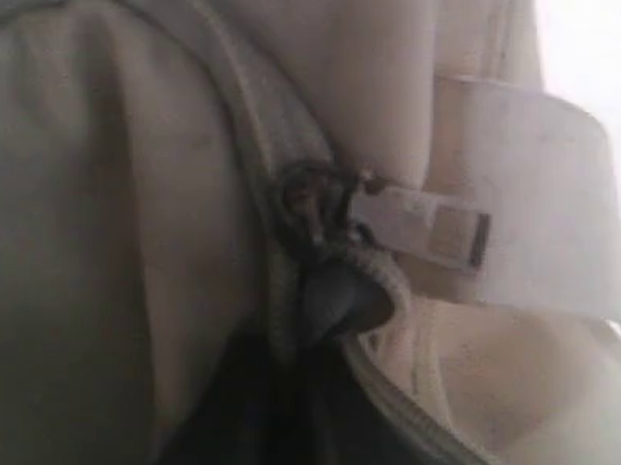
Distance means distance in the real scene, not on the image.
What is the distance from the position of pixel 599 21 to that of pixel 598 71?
3.4cm

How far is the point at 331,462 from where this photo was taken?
0.275 ft

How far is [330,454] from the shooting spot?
8.6 centimetres

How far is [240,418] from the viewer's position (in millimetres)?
93

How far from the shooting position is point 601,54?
14.59 inches

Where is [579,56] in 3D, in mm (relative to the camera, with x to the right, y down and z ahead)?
(123, -82, 365)

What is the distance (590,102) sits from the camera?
0.353 metres

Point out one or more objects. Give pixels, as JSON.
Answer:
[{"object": "beige zipper", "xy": [238, 83]}]

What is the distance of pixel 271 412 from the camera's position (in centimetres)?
9.9

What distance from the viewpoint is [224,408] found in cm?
9.5

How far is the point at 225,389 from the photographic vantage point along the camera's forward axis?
0.328ft

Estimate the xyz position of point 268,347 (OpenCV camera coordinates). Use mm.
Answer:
(-6, 17, 115)
